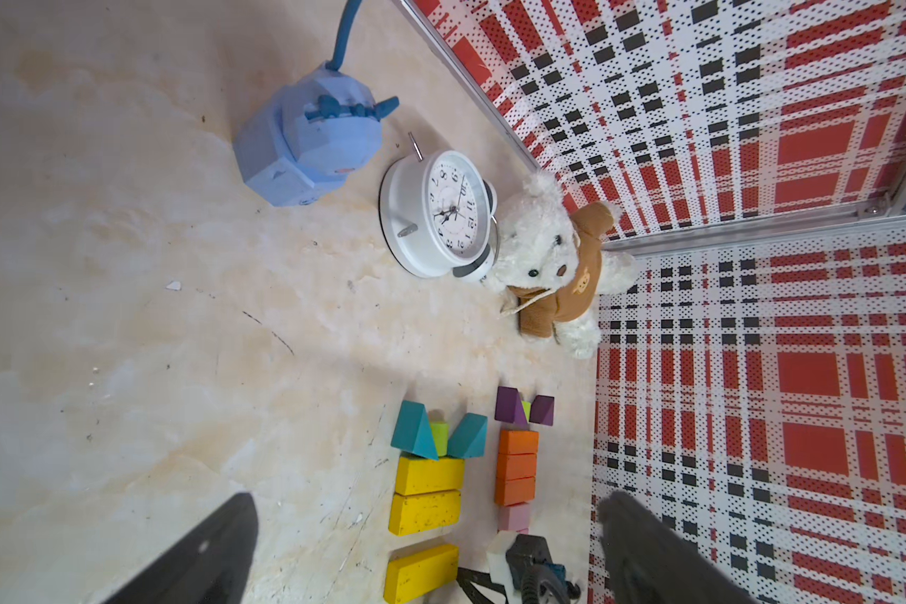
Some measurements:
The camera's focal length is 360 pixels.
Suppose a laser rangefinder on the camera measures both. Which reflection returns sooner, the blue toy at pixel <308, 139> or the short yellow block at pixel <420, 572>?
(1) the short yellow block (2) the blue toy
(2) the blue toy
If a depth map placed the short yellow block at pixel <420, 572> at the distance where the blue toy really is, would the mapped distance for the short yellow block at pixel <420, 572> be too high or too low?
(1) too low (2) too high
(1) too low
Assuming grippers parked at each side edge of the image and the closer one picks things up, will the right gripper pick up the blue toy?
(1) yes (2) no
(2) no
